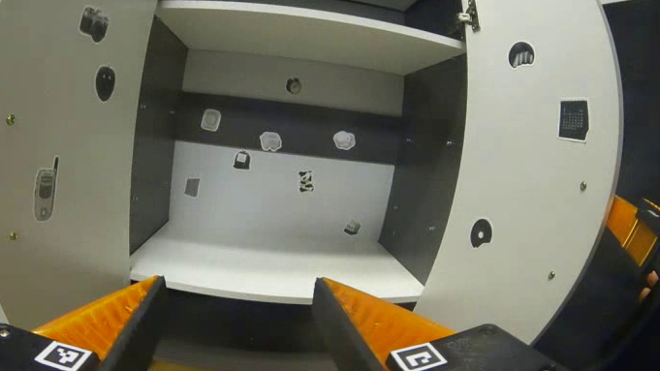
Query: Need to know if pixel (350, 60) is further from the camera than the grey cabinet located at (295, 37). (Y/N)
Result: Y.
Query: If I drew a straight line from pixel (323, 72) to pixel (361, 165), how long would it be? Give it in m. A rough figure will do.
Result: 0.24 m.
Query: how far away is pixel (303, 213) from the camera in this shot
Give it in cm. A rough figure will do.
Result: 66 cm.
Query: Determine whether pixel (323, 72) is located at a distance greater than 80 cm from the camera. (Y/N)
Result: N.
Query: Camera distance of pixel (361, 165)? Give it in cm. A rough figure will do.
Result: 67 cm.
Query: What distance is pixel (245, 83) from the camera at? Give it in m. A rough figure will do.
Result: 0.59 m.
